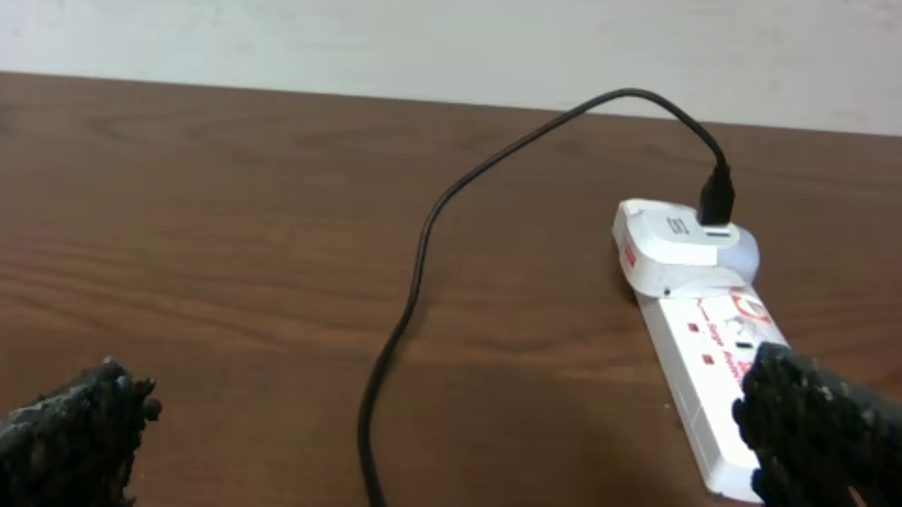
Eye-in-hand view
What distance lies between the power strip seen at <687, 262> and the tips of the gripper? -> About 10.4 in straight-line.
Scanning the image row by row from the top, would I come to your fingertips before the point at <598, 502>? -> Yes.
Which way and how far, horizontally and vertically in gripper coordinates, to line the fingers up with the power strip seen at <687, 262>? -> The gripper should go 5.4 in right and 3.8 in down.
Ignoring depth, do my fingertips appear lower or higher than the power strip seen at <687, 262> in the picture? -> In the picture, the fingertips appear lower than the power strip seen at <687, 262>.
